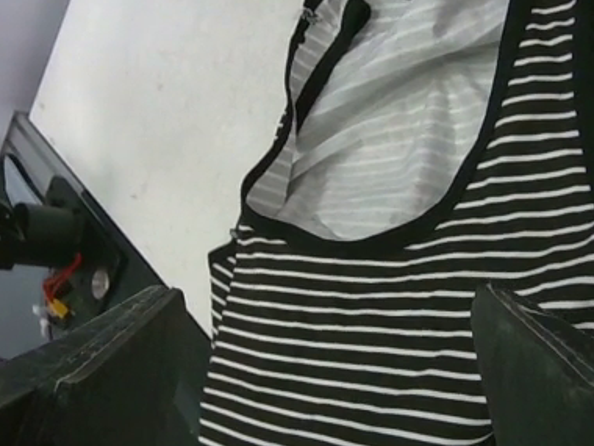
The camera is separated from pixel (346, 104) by 38.4 centimetres.
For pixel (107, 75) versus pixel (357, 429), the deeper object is pixel (107, 75).
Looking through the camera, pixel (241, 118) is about 49.2 centimetres away.
